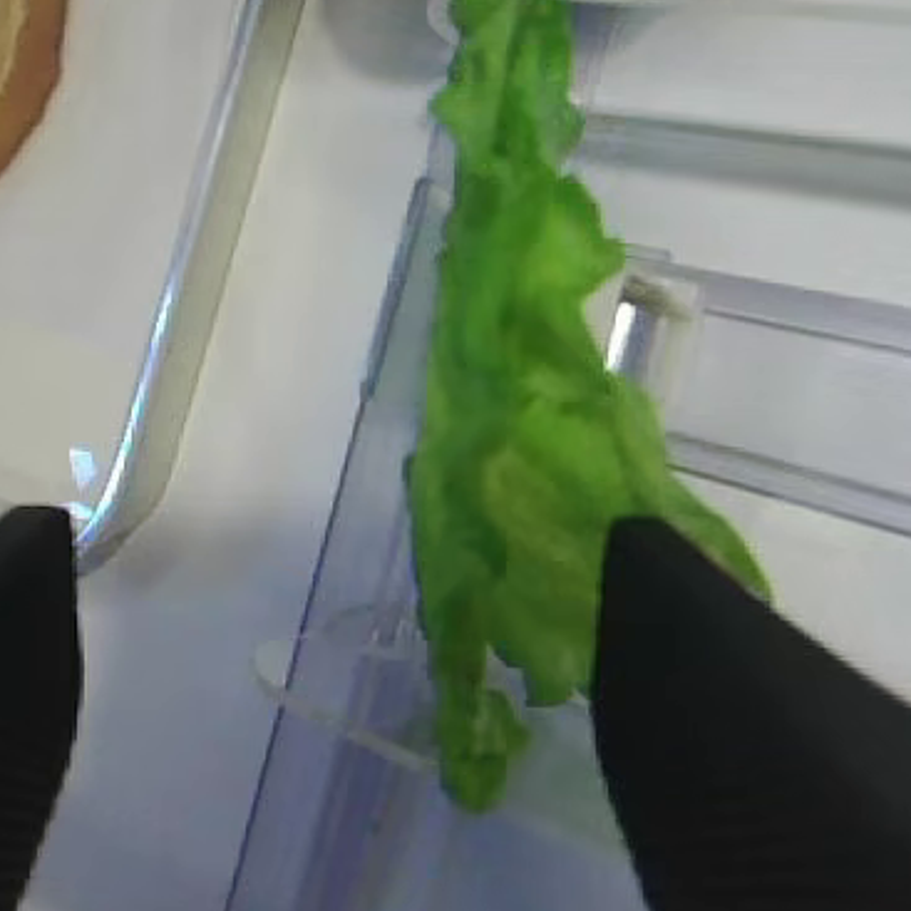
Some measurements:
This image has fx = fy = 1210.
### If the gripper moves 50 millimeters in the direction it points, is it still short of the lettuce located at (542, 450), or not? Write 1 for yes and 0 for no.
0

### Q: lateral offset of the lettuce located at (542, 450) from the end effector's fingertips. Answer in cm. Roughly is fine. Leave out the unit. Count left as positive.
-2

